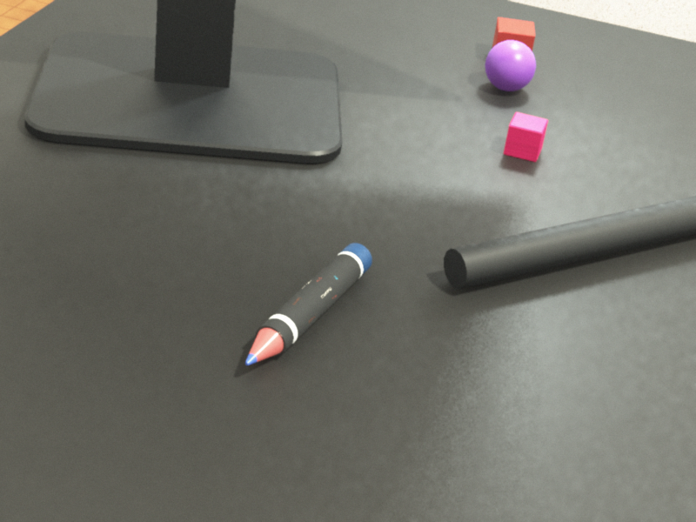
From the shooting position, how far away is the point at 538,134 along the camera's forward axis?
0.93 metres

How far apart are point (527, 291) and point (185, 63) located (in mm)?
320

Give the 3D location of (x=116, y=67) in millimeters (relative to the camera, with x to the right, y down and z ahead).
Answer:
(-173, -144, 971)

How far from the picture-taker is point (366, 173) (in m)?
0.90

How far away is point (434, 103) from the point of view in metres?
1.00

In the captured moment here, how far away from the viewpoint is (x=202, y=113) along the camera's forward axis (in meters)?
0.93

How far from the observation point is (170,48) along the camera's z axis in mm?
945

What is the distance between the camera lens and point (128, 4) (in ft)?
3.60

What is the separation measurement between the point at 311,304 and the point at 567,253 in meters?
0.18

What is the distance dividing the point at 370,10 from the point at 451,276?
0.43m

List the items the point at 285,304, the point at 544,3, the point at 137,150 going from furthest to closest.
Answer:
1. the point at 544,3
2. the point at 137,150
3. the point at 285,304

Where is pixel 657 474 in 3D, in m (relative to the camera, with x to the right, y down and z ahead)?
(0.158, 0.109, 0.668)

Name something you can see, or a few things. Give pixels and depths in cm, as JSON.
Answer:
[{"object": "monitor", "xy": [188, 91], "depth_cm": 95.1}, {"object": "block", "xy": [525, 137], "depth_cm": 93.4}]

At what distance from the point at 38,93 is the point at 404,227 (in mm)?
284

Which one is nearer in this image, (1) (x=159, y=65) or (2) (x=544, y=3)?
(1) (x=159, y=65)

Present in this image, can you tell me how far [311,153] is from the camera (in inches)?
35.26

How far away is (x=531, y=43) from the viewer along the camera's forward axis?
1.07m

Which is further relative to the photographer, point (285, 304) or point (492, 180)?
point (492, 180)
